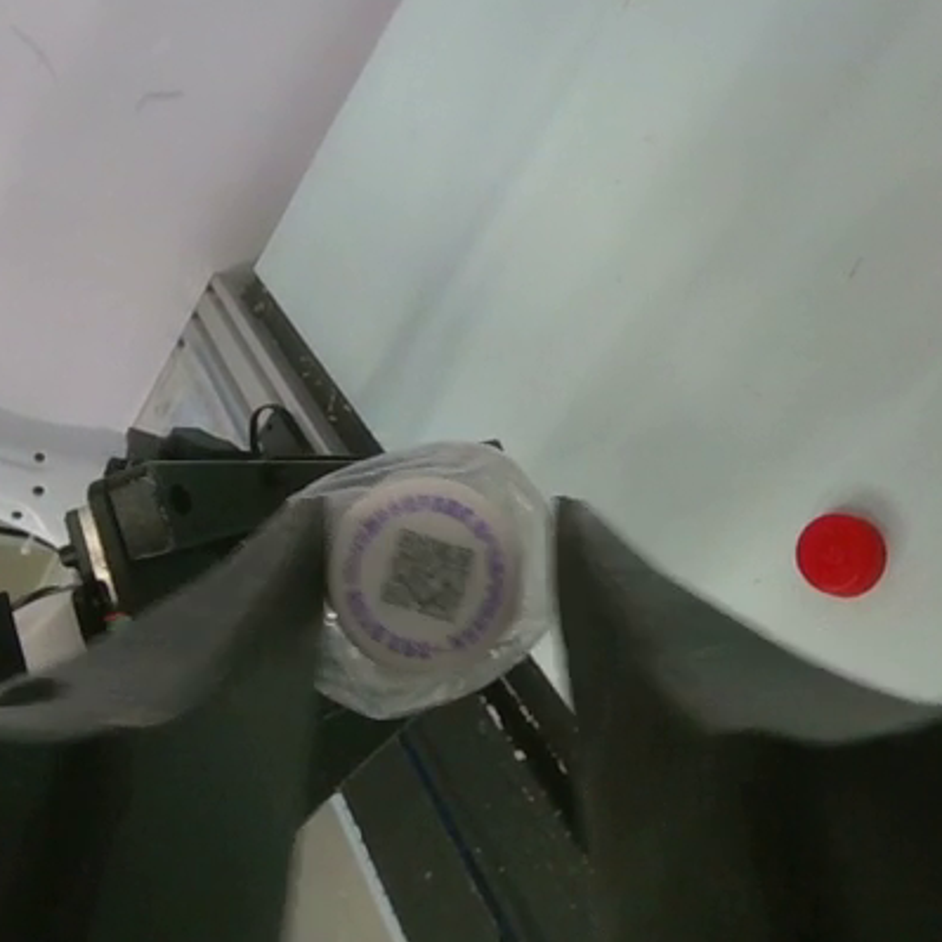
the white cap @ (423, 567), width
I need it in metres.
0.029
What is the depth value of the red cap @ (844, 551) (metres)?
0.349
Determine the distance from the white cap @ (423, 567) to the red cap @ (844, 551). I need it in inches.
10.4
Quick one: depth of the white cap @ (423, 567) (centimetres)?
13.7
